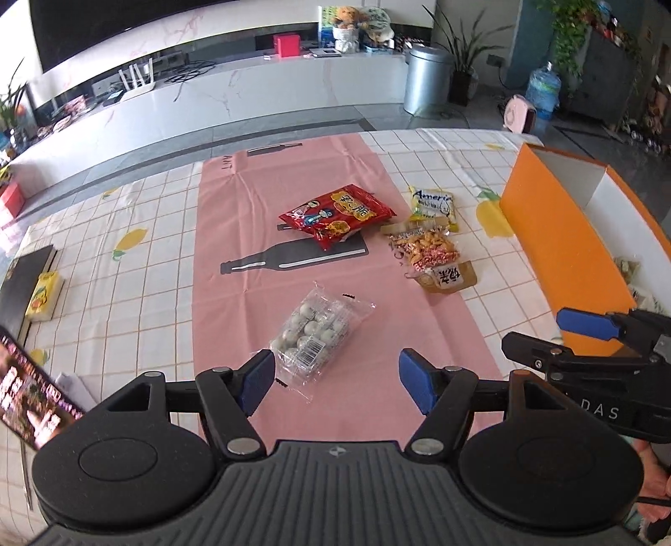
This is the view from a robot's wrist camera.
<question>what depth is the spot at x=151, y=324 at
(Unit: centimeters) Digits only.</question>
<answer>30.7</answer>
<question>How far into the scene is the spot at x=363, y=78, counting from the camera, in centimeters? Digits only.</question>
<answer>149.8</answer>
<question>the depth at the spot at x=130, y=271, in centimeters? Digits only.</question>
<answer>35.2</answer>
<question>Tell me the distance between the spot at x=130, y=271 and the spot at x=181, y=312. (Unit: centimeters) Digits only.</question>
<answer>11.7</answer>
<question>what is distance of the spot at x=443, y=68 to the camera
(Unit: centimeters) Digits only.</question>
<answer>132.0</answer>
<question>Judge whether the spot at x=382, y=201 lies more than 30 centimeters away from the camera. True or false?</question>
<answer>true</answer>
